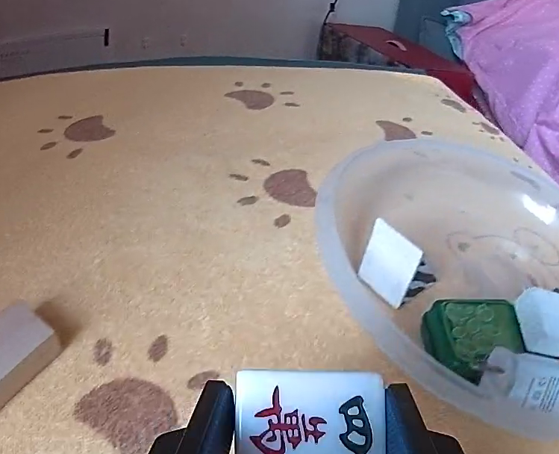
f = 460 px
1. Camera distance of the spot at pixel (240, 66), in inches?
The camera is separated from the spot at pixel (240, 66) by 17.9 inches.
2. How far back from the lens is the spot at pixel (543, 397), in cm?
The distance from the camera to the spot at pixel (543, 397) is 16.4 centimeters.
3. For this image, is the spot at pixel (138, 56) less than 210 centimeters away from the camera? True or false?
true
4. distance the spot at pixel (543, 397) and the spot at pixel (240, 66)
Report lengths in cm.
As the crow flies, the spot at pixel (543, 397) to the spot at pixel (240, 66) is 40.6 centimeters.
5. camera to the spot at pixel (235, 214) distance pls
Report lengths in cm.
The estimated depth of the spot at pixel (235, 214) from the camera is 26.9 centimeters.
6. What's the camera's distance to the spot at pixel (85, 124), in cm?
Measured from the camera, the spot at pixel (85, 124) is 33.0 centimeters away.
